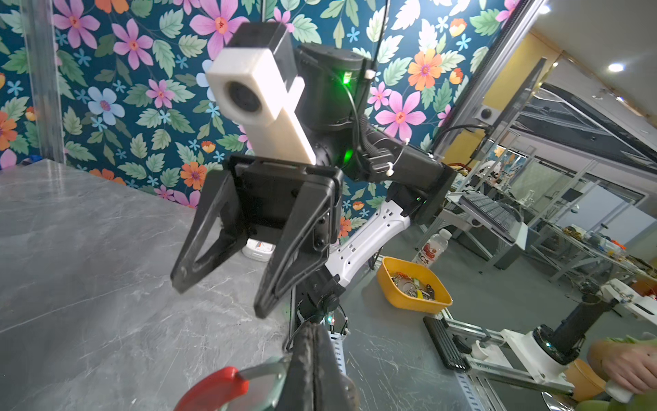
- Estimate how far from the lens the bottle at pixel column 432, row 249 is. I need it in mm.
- 889 millimeters
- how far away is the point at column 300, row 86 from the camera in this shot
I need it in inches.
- 6.9 inches
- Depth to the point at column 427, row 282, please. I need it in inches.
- 33.5 inches
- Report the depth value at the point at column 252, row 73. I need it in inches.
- 4.9 inches
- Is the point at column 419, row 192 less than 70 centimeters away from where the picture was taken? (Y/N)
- Y
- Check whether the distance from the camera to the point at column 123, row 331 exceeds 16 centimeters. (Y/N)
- Y
